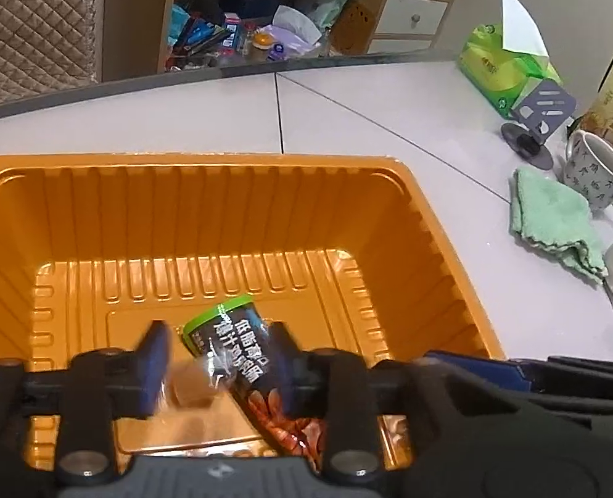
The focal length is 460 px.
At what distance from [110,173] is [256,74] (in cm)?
27.4

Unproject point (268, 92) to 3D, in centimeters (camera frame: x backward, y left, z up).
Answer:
(-44.5, 3.5, 15.8)

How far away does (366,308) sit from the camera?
313mm

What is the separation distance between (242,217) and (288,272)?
0.051 metres

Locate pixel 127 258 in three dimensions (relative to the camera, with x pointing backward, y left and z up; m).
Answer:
(-0.275, 0.112, -0.007)

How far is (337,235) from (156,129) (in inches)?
6.92

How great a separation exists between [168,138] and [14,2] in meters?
0.673

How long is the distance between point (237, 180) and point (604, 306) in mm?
405

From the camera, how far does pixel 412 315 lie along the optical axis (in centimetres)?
28.6

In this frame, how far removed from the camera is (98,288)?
25.8 cm

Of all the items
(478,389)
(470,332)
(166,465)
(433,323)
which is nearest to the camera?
(166,465)

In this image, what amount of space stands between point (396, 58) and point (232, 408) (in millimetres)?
530

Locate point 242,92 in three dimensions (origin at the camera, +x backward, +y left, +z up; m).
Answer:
(-0.432, 0.060, 0.154)

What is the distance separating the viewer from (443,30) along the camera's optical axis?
1287 millimetres

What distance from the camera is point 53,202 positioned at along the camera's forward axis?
231mm

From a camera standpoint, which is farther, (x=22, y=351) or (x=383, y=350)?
(x=383, y=350)

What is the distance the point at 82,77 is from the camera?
0.890 metres

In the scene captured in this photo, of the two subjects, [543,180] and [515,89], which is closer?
[543,180]

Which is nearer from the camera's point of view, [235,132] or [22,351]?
[22,351]

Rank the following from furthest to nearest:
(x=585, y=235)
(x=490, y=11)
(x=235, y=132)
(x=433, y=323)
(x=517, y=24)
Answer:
(x=490, y=11) → (x=517, y=24) → (x=585, y=235) → (x=235, y=132) → (x=433, y=323)

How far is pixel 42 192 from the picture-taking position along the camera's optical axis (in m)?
0.224

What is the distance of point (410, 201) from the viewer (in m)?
0.296

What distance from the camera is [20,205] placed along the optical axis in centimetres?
22.0
